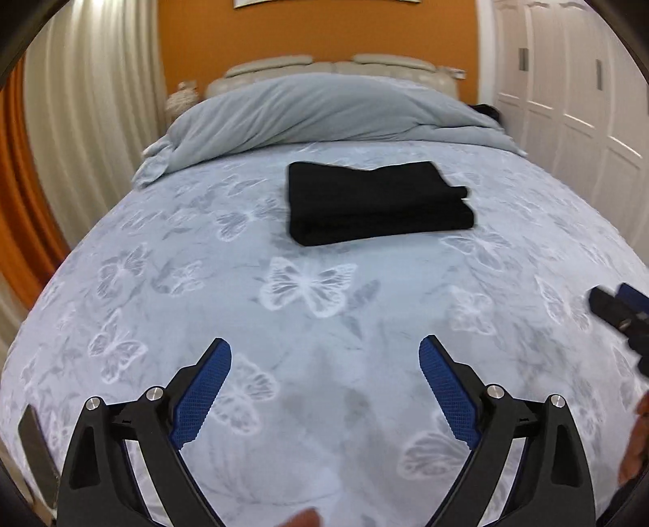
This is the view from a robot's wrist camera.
Comparing the spot at [414, 198] and the spot at [179, 236], the more distant object is the spot at [179, 236].
The range from the camera to the spot at [416, 273] is 29.9 centimetres.
As for the spot at [315, 306] and the spot at [296, 190], the farther away is the spot at [296, 190].
The range from the camera to the spot at [337, 189] is 37.1 centimetres.
